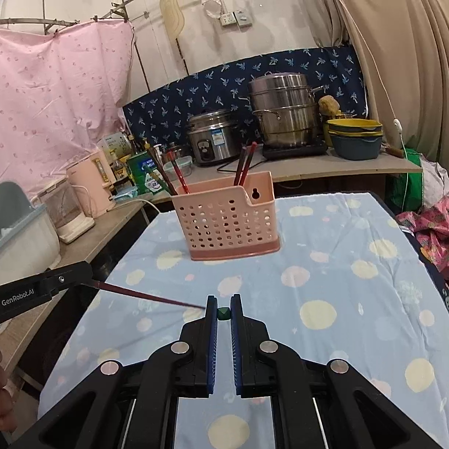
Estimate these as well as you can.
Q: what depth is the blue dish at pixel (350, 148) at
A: 69.4 cm
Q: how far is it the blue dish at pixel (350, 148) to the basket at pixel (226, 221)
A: 63.2 cm
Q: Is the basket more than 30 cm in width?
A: no
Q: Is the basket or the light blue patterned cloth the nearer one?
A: the light blue patterned cloth
